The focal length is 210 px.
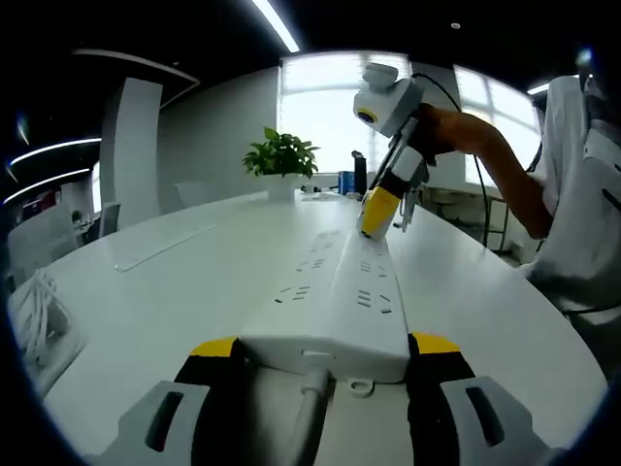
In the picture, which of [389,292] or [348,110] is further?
[348,110]

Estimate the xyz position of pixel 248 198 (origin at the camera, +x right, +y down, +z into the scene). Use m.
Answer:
(-0.449, -0.287, 1.219)

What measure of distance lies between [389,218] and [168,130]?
400.1cm

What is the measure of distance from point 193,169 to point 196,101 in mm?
1182

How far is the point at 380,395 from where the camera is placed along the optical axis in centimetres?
8.2

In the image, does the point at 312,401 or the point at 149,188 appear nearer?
the point at 312,401

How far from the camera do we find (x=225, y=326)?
13.7 cm

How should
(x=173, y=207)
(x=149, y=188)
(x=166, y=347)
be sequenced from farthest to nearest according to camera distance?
(x=173, y=207)
(x=149, y=188)
(x=166, y=347)

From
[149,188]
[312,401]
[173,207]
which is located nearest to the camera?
[312,401]

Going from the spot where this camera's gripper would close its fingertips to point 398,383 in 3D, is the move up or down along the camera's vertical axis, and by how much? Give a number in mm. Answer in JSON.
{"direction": "down", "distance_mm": 25}

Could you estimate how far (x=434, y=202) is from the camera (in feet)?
7.247

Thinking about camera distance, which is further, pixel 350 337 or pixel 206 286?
pixel 206 286

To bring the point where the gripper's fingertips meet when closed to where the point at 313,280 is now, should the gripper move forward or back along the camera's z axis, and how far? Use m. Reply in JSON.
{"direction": "forward", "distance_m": 0.021}

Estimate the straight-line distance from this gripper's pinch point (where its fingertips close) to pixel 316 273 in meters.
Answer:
0.042

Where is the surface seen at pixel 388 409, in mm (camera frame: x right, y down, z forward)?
(34, 81, 73)

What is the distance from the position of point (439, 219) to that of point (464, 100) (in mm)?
2604

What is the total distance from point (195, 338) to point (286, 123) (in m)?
2.804

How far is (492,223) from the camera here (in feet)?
6.901

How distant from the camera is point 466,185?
204.0cm

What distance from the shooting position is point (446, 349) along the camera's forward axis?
0.245 feet

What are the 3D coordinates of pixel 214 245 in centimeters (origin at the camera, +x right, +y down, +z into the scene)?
(-18.6, 0.2, 32.9)

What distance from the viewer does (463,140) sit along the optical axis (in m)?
0.162

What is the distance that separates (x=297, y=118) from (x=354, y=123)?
2.440 ft

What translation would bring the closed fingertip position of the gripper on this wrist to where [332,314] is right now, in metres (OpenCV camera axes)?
(0.009, -0.013, -0.020)

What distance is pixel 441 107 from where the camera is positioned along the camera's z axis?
5.868 ft

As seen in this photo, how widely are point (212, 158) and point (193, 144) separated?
49.7cm

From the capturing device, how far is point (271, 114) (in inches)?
87.27
